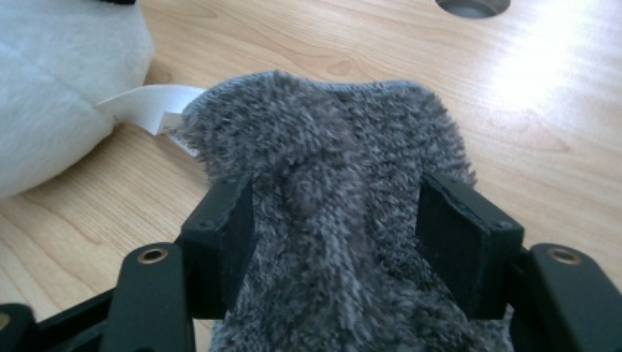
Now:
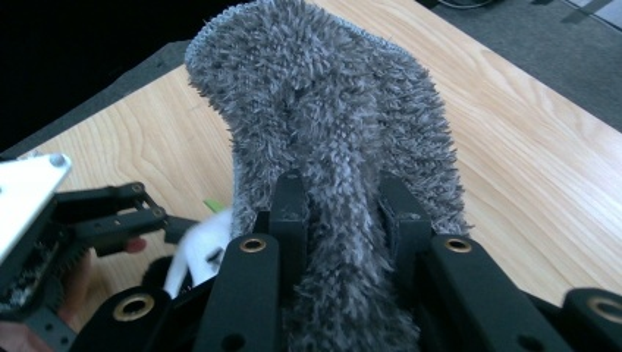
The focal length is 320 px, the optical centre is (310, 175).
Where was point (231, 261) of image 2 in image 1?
on the gripper
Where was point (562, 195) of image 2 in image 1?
out of view
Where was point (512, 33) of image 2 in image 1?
out of view
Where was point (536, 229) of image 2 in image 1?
out of view
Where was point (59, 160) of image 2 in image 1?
out of view
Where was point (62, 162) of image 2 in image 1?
out of view
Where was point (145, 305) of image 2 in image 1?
on the gripper
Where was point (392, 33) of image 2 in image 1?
out of view
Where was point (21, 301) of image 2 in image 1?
out of view
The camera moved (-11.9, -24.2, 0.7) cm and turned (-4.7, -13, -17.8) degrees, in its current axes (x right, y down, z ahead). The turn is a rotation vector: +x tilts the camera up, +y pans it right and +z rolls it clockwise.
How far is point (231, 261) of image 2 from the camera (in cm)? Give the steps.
Same point in image 1: it moves with the camera, so can't triangulate
Depth by eye ≈ 6.5 cm
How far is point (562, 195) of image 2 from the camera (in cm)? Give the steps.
Same point in image 1: out of view, so can't triangulate
Depth by eye ≈ 25.2 cm
